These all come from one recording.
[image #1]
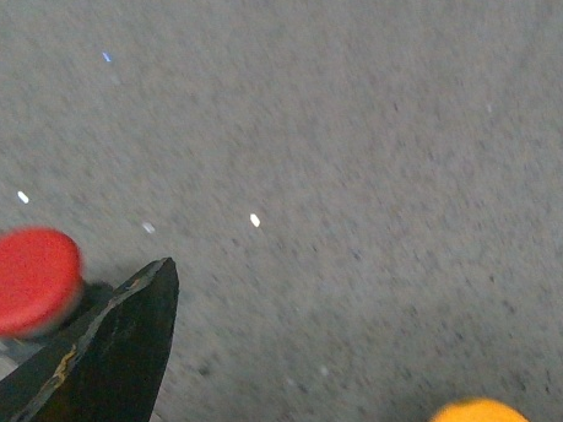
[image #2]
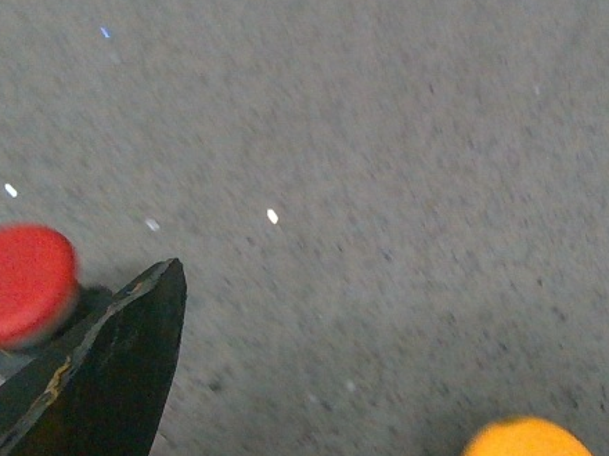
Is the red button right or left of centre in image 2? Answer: Left.
